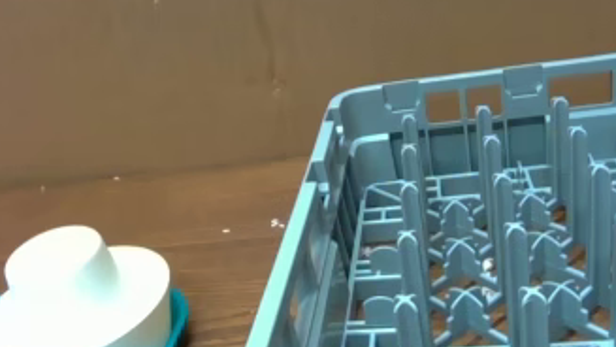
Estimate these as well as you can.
Find the distance between point (475, 129) and the camera. Answer: ~50.5 cm
Which has more distance from the camera: point (25, 268) or point (370, 236)? Answer: point (370, 236)
How much distance lies between point (370, 236) and point (25, 268), point to point? Answer: ~24.0 cm
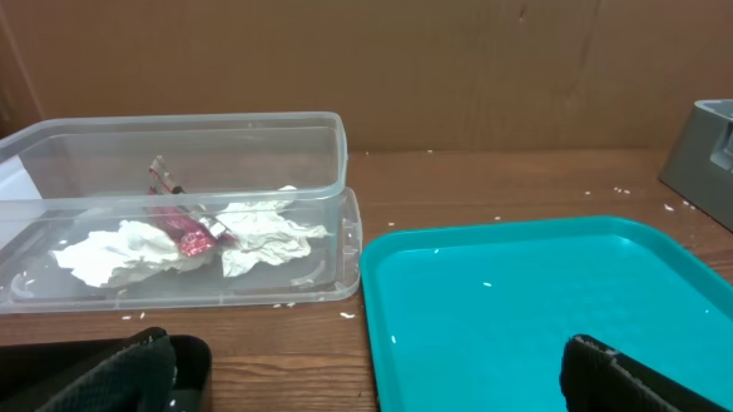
Find the distance between point (108, 160) and the camera. Answer: ~45.4 cm
Which has more distance from the camera: point (589, 273) or point (524, 185)? Answer: point (524, 185)
How much distance lies between point (549, 259) and point (108, 160), point to point? Answer: ~47.9 cm
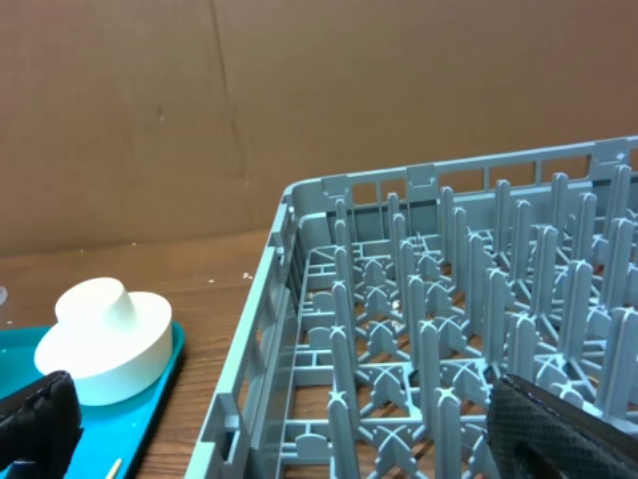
Find the distance between point (468, 214) and the camera. Answer: ~49.6 cm
Which has more distance from the camera: point (340, 188) or point (227, 256)? Answer: point (227, 256)
How much distance lies between point (468, 214) and point (359, 161), point to point? Answer: ~17.3 cm
